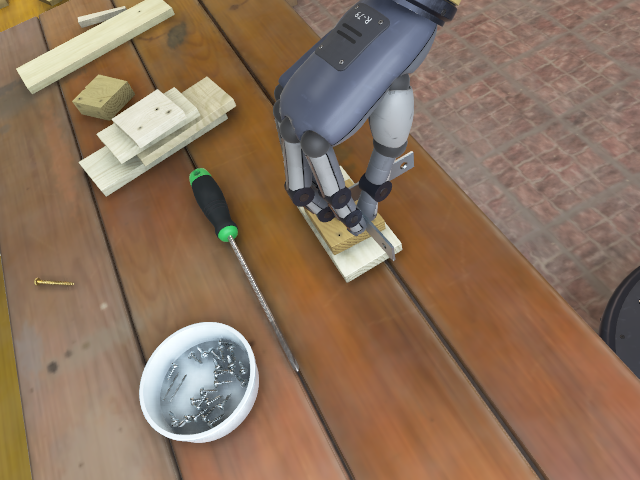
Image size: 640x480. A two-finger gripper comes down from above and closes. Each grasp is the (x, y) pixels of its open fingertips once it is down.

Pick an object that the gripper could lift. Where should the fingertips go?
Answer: [[206, 235], [245, 225]]

